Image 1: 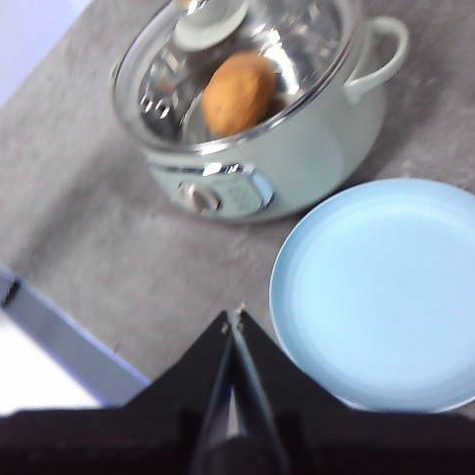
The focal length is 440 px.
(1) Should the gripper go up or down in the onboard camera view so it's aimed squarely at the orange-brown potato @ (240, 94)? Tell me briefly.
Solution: Up, as the camera sees it.
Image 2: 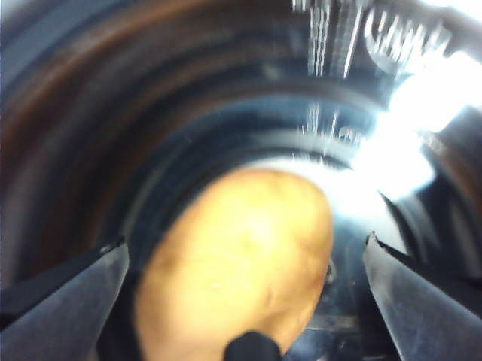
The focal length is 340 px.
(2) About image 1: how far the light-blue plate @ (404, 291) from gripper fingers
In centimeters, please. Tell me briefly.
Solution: Distance is 27.8 centimetres.
